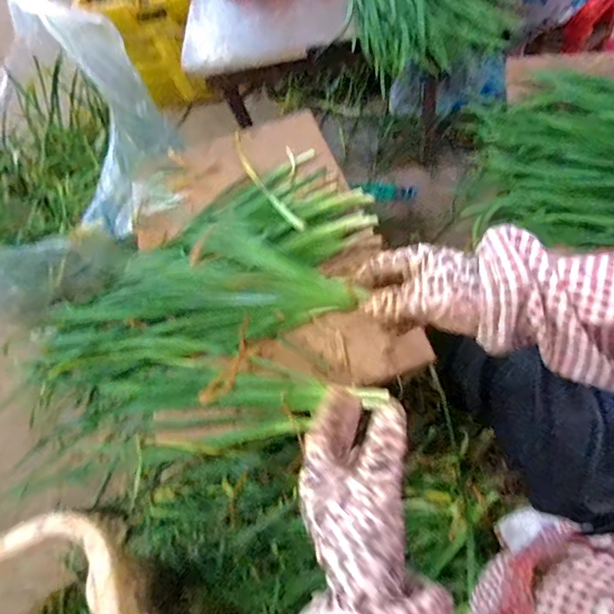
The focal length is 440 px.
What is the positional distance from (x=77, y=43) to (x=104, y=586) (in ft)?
2.58

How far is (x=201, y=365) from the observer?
566 millimetres

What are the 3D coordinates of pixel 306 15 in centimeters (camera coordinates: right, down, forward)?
(0.1, -62.0, 91.5)

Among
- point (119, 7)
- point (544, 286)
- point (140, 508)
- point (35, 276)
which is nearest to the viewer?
point (544, 286)

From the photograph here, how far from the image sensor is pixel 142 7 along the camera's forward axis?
1.22 meters

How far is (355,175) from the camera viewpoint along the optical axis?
125.4cm

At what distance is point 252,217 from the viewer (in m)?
0.65

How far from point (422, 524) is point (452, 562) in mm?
51

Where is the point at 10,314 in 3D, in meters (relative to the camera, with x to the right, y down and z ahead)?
(-0.477, 0.011, 0.752)

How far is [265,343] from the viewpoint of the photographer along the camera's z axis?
568 millimetres

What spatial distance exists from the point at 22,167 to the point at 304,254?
74.2cm

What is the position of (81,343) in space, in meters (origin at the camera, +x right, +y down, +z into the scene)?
(-0.297, 0.048, 0.613)

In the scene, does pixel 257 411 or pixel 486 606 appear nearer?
pixel 486 606

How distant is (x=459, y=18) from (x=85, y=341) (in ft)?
2.68

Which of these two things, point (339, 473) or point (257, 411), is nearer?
point (339, 473)

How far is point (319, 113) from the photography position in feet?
4.48

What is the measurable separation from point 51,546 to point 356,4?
1.01m

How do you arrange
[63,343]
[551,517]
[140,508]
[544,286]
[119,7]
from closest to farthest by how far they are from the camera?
1. [544,286]
2. [551,517]
3. [63,343]
4. [140,508]
5. [119,7]

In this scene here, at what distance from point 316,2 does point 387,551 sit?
1015 mm

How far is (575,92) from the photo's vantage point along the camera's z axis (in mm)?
590

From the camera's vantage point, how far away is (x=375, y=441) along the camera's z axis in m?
0.29

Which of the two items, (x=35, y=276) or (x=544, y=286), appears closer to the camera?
(x=544, y=286)

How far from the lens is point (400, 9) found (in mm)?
781
